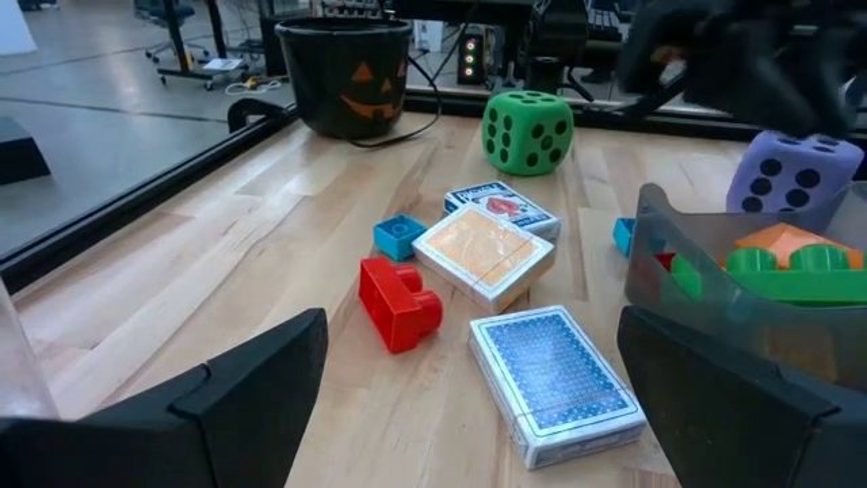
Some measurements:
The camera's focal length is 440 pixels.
* **the green die at column 529, row 115 offset above or below gripper aim (wrist camera):** 2.8 centimetres up
* **nearest to gripper (the red block at column 404, row 307 | the blue block at column 396, row 231):** the red block
* **required lateral move for the orange block at column 780, row 237:** right
* **axial distance tip to the green die at column 529, row 115:** 40.1 centimetres
